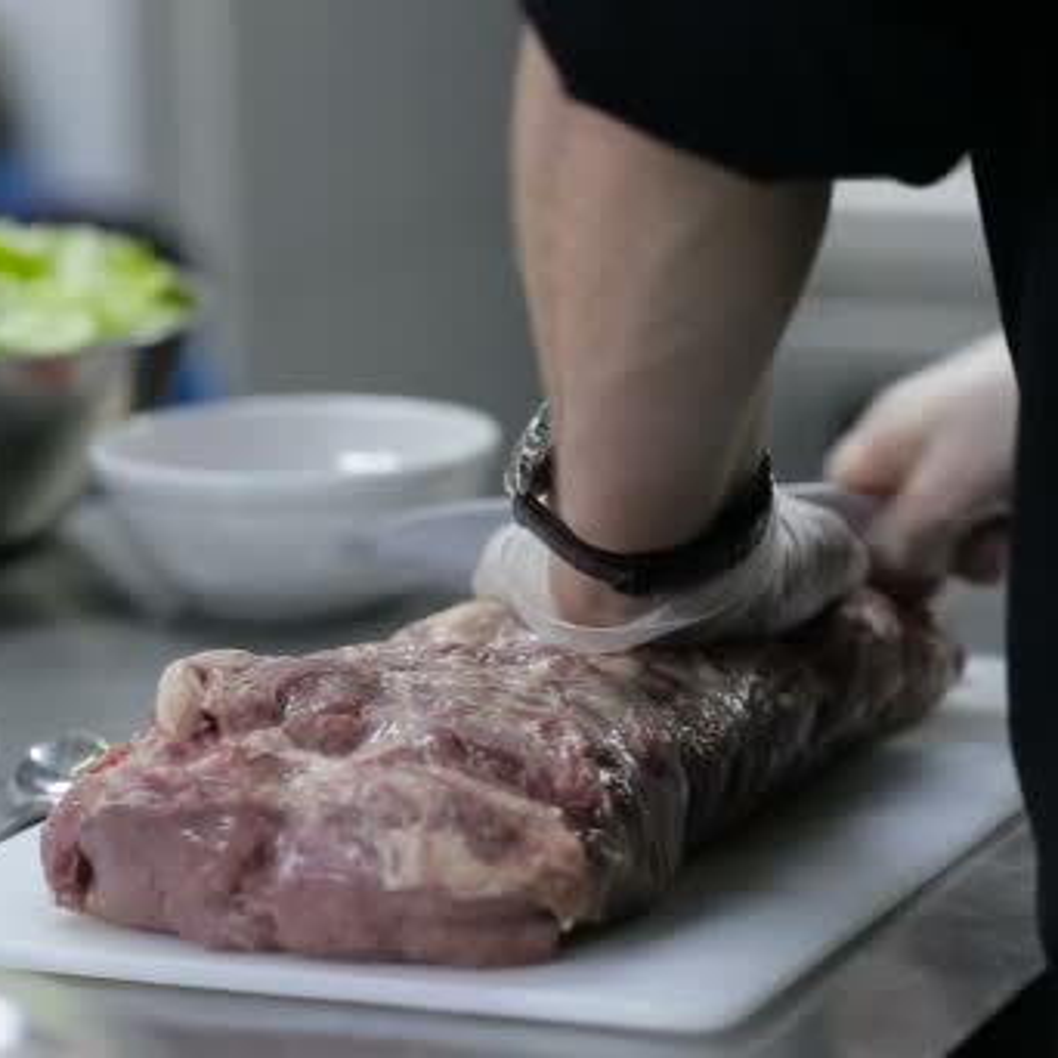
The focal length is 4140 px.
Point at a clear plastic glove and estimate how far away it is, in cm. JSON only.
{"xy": [703, 610], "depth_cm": 140.3}
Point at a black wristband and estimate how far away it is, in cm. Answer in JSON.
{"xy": [663, 561], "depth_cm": 136.5}
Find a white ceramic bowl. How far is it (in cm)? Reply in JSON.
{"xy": [286, 493], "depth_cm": 168.6}
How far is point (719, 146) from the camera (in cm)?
118.8
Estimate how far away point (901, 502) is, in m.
1.59
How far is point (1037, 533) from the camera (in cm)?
122.5
